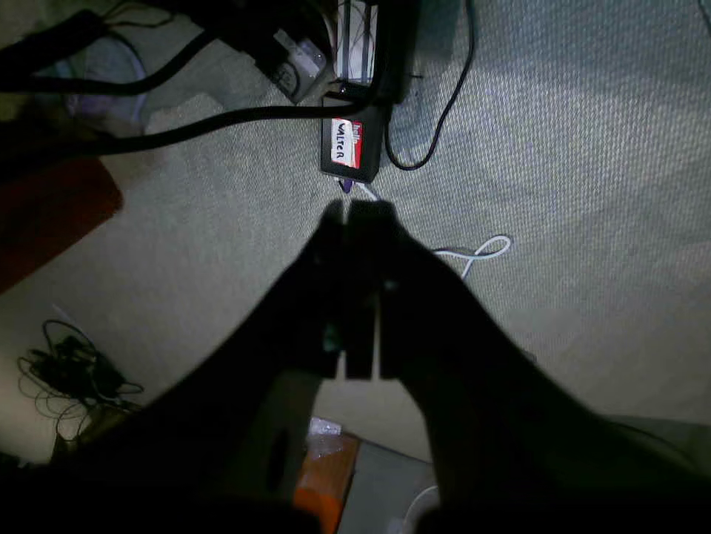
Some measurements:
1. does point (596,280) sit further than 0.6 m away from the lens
no
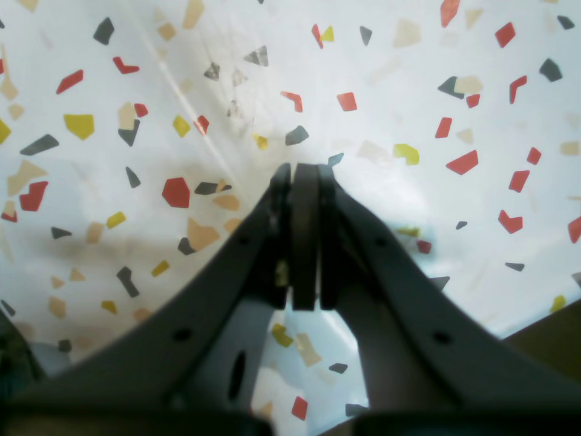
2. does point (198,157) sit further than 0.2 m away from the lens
no
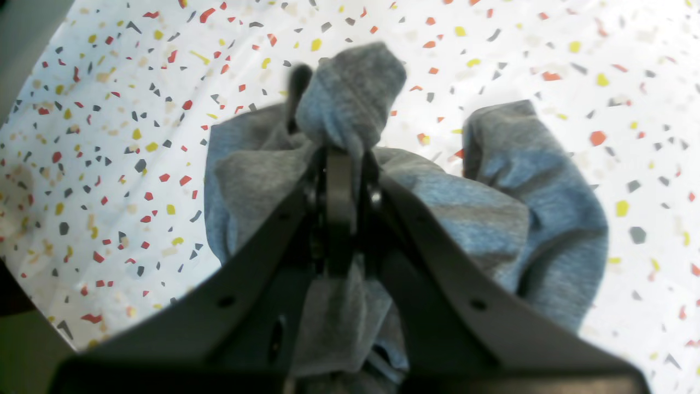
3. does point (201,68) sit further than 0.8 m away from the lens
no
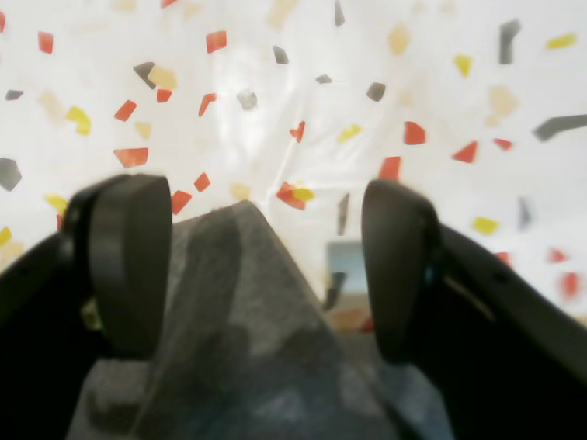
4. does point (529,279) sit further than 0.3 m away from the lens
no
